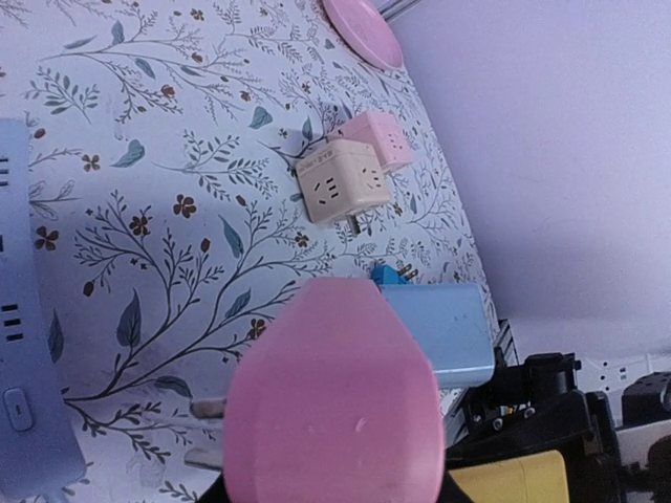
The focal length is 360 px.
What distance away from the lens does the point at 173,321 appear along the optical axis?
0.193m

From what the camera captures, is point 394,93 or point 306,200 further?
point 394,93

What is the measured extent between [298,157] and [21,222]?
24.0cm

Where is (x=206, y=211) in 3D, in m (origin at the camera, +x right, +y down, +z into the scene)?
(-0.086, -0.024, 0.231)

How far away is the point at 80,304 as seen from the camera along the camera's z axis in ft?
0.503

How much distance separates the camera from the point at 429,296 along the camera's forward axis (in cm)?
13.5

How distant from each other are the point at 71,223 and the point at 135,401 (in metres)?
0.103

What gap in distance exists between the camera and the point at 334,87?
41.3cm

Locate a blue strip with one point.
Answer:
(26, 346)

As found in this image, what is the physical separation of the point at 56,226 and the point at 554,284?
739 mm

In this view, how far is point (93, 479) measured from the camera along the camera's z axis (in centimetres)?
12.6

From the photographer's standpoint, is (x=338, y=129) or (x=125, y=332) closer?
(x=125, y=332)

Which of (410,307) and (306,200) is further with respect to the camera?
(306,200)

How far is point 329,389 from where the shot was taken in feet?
0.170

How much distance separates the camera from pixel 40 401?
0.344 ft

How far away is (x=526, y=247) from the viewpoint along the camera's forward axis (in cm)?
62.9

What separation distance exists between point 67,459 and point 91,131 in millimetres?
183

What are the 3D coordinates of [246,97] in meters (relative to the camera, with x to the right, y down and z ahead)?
(-0.076, -0.131, 0.291)
